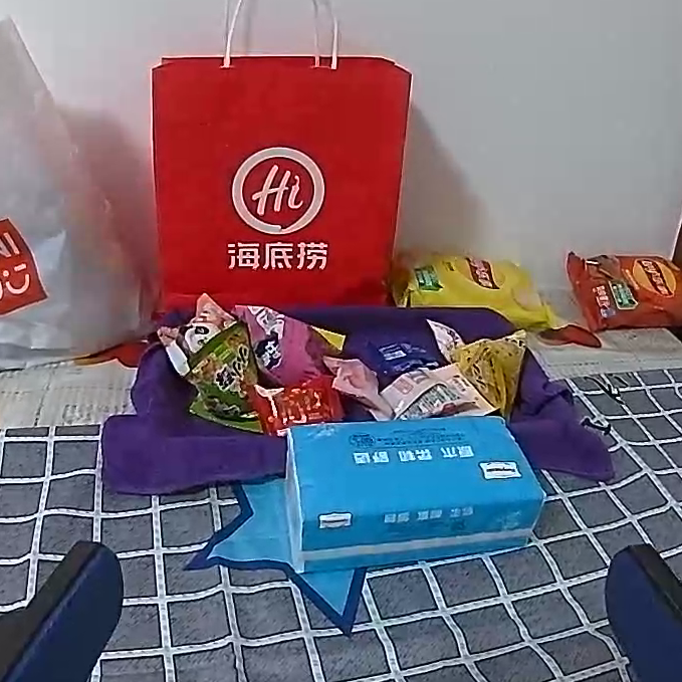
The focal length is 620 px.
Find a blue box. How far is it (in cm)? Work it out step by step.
Position in the image: (438, 487)
Opposite edges: (285, 499), (540, 486)
Apparent size = √((540 - 285)² + (499 - 486)²) = 255 px
Physical size ≈ 15.9 cm
Distance = focal length · physical size / apparent size = 620 · 15.9 / 255 = 38.7 cm
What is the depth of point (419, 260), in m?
0.69
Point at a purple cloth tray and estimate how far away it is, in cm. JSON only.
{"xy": [154, 451], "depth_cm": 40.8}
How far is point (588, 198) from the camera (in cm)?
73.0
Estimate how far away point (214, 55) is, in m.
0.55
